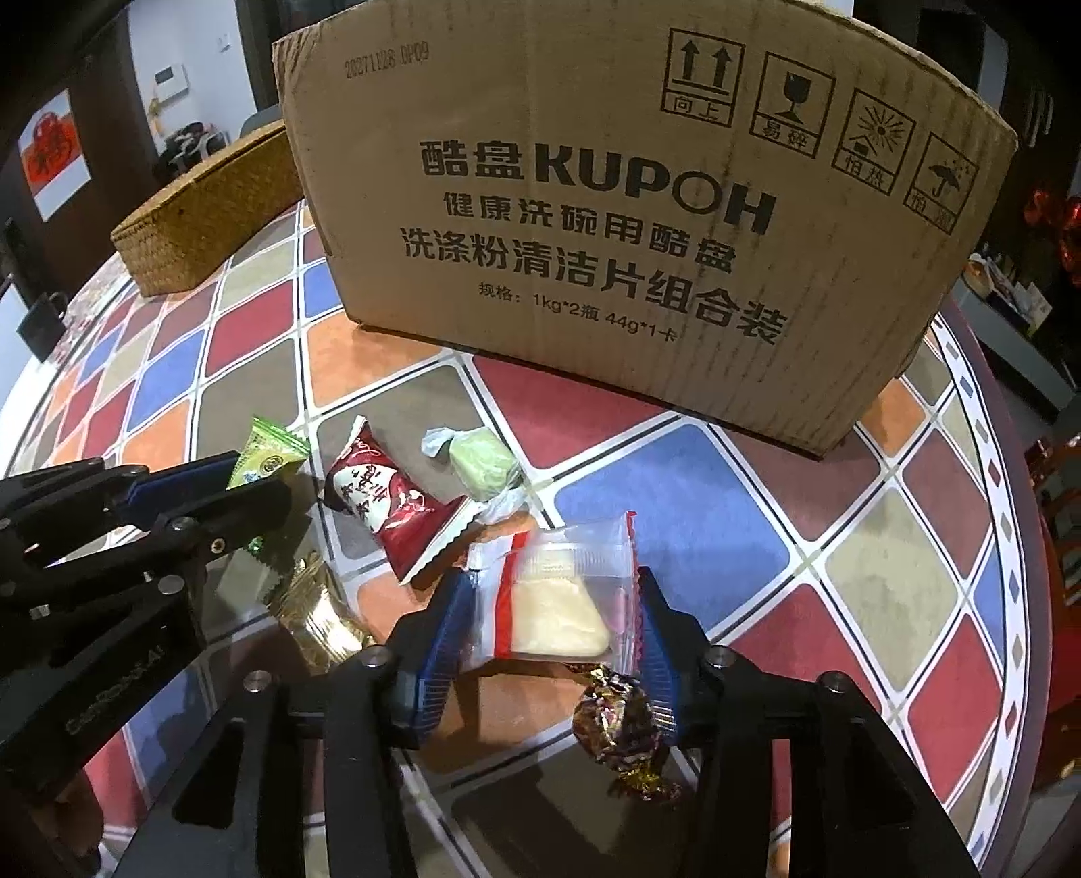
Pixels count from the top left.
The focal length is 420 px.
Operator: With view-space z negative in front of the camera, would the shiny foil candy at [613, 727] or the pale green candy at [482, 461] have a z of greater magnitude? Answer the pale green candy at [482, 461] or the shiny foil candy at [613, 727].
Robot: the pale green candy
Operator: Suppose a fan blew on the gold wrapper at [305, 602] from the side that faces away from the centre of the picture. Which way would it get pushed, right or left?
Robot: right
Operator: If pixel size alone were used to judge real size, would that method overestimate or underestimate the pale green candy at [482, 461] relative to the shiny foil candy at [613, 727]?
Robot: underestimate
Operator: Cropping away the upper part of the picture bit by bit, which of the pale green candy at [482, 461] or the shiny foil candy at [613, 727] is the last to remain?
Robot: the shiny foil candy
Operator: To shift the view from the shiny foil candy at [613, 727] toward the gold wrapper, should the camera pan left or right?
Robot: left
